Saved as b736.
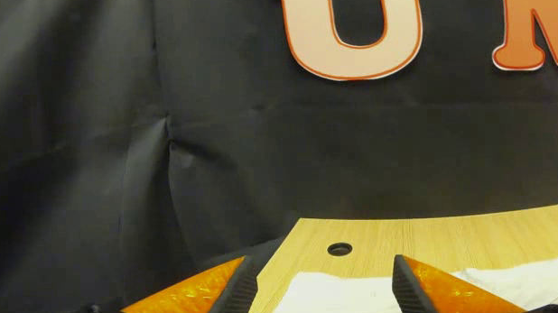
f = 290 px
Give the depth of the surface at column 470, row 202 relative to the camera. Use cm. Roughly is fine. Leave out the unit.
57

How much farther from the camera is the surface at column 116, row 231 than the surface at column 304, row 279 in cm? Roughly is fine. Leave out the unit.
9

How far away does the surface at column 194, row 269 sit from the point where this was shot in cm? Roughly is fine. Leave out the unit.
70

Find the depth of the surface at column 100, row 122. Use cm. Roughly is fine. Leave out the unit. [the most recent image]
57

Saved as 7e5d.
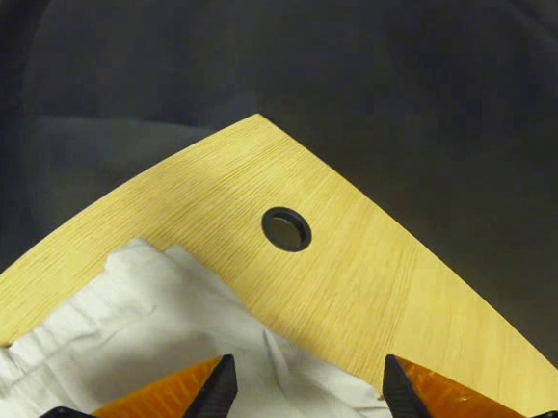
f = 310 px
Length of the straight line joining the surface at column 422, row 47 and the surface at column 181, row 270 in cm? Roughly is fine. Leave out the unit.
31

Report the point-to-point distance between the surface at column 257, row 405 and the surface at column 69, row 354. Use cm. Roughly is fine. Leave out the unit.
15

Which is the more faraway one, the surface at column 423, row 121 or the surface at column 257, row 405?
surface at column 423, row 121

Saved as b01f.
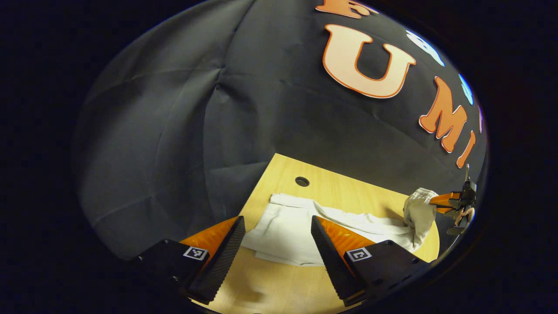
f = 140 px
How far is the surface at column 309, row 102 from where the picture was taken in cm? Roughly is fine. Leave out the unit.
43

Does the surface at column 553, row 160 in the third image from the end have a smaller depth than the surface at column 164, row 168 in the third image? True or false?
False

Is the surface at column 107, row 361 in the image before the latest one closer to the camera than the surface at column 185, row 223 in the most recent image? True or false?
True

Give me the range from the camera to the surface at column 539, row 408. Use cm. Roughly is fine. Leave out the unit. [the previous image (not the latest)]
29

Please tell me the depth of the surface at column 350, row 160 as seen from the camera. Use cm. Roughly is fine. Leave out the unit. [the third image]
52

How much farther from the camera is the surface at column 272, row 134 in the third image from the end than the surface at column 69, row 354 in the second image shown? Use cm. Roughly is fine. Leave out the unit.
57

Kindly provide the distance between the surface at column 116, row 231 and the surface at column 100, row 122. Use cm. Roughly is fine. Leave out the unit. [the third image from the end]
27

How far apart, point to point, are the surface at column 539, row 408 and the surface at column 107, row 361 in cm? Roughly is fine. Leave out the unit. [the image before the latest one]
68

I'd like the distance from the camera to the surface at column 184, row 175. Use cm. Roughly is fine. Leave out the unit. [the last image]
39

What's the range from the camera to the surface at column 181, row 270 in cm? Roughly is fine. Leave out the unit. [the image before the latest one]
23

